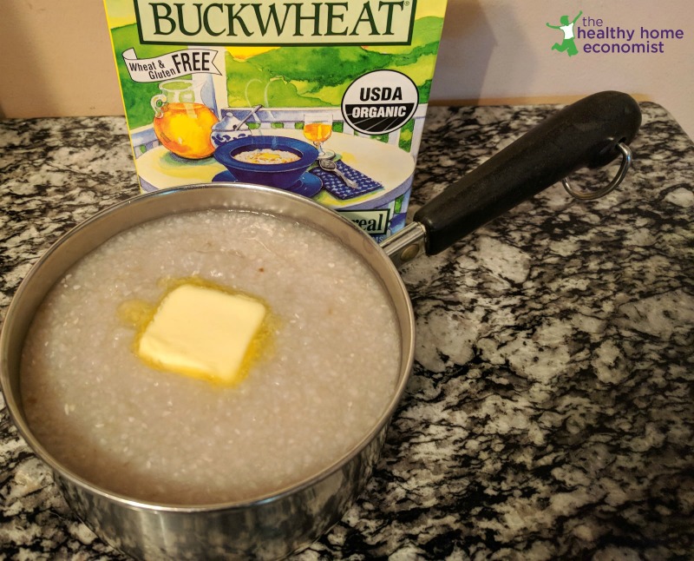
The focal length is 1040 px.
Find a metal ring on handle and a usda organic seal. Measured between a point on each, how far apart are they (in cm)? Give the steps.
Metal ring on handle: at (612, 183), depth ≈ 45.2 cm
Usda organic seal: at (380, 102), depth ≈ 41.9 cm
Difference across the image ≈ 10.6 cm
Depth difference = 45.2 - 41.9 = 3.3 cm
Distance = √(difference across the image² + depth difference²) = √(10.6² + 3.3²) = 11.1 cm
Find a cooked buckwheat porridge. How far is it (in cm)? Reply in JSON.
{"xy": [206, 416], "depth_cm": 37.3}
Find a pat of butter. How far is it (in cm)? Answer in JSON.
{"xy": [201, 333], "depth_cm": 39.0}
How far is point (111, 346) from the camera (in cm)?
39.1
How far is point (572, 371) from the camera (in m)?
0.428
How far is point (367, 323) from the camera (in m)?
0.404
